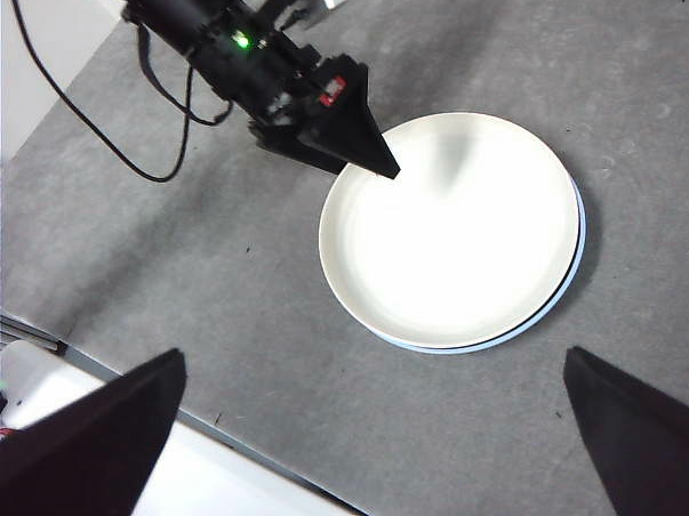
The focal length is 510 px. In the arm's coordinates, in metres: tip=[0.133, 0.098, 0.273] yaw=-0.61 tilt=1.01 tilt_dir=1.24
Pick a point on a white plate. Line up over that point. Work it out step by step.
White plate: at (451, 225)
Where the gripper would land: (537, 498)
Error right in the image ≈ -0.034 m
Error up in the image ≈ 0.206 m
Image right, in the arm's axes = (cos(yaw), sin(yaw)) = (cos(-0.61), sin(-0.61)) = (0.820, -0.573)
Image up, in the arm's axes = (-sin(yaw), cos(yaw)) = (0.573, 0.820)
Move = error right × image right + error up × image up = -0.034 × (0.820, -0.573) + 0.206 × (0.573, 0.820) = (0.090, 0.188) m
Goal = tip + move = (0.133, 0.098) + (0.090, 0.188) = (0.223, 0.286) m
Distance to move = √(0.090² + 0.188²) = 0.208 m
Already lined up (within 0.02 m)? 0.208 ≥ 0.02, so no
